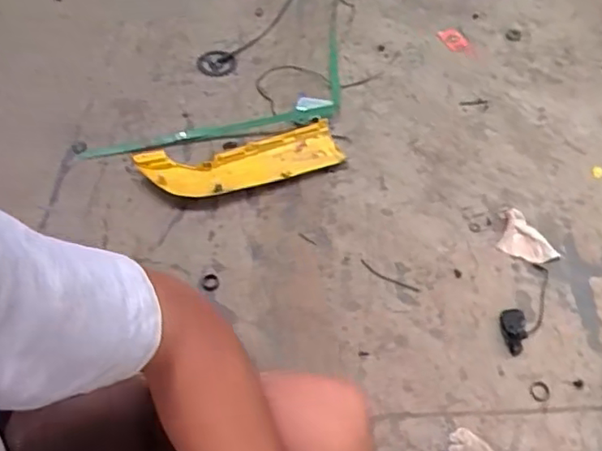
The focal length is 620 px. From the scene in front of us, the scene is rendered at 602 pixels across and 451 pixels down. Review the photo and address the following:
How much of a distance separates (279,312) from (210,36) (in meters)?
0.667

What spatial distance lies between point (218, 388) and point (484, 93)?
110.7cm

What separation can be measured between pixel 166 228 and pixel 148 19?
53.0cm

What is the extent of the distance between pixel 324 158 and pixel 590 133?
0.575 metres

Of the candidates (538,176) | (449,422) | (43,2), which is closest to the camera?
(449,422)

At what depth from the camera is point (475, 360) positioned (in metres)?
0.999

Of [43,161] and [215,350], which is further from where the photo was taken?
[43,161]

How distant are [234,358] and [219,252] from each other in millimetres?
684

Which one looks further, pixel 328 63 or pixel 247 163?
pixel 328 63

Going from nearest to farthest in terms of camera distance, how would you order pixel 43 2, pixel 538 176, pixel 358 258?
pixel 358 258 < pixel 538 176 < pixel 43 2

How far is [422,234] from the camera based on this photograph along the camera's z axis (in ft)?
3.705

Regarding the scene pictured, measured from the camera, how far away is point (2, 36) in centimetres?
132.9

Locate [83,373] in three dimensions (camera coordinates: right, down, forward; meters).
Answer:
(-0.124, 0.085, 0.357)

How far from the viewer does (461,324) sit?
1.036 metres

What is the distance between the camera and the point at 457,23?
4.805 feet

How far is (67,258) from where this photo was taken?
354 mm

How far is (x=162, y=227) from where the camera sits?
3.644ft

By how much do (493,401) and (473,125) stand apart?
1.913 feet

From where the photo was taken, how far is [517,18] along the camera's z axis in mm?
1479

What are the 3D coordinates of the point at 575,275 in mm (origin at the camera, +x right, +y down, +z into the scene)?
(487, 88, 1107)

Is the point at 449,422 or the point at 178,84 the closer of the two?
the point at 449,422

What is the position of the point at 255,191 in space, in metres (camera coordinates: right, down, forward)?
(-0.084, -0.062, 1.143)

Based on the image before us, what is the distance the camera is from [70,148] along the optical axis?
3.868ft
